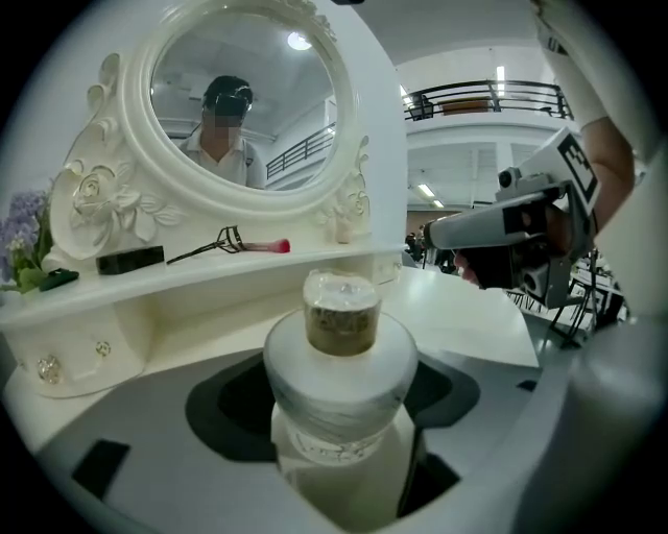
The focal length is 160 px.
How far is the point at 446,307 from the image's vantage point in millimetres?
241

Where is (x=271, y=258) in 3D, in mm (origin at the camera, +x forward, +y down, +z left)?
(159, -10, 66)

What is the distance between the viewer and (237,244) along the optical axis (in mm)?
189

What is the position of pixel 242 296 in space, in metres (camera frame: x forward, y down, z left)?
(0.225, 0.046, 0.145)

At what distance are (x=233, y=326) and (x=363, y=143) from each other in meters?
0.531

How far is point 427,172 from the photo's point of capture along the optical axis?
304.1 cm

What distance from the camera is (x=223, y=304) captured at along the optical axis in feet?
0.675

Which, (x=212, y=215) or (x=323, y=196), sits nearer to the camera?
(x=212, y=215)

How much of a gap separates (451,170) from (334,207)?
3.895m

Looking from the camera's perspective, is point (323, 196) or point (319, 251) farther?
point (323, 196)

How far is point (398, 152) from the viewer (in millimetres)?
639

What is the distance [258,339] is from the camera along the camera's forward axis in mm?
160

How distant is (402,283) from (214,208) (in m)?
0.407

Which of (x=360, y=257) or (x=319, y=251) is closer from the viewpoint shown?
(x=319, y=251)

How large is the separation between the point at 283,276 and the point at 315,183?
0.664ft

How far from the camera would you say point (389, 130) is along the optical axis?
546 millimetres

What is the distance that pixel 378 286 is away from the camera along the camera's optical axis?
1.142 ft
